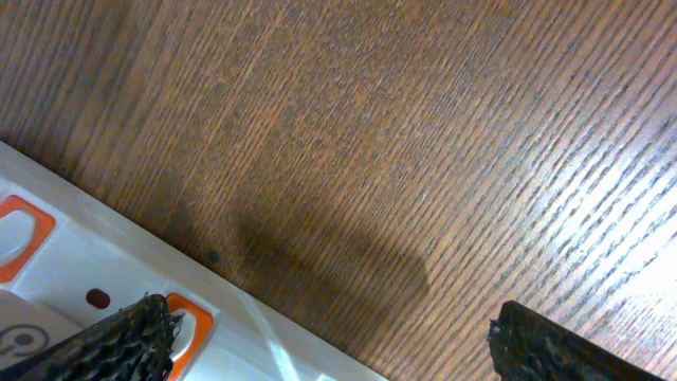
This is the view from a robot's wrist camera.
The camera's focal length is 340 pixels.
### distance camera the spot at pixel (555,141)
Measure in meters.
0.110 meters

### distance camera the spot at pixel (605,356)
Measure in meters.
0.063 meters

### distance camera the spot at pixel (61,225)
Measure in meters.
0.099 meters

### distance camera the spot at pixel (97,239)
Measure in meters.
0.100 meters

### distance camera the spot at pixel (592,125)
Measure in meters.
0.108 meters

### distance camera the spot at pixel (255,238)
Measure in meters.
0.118 meters

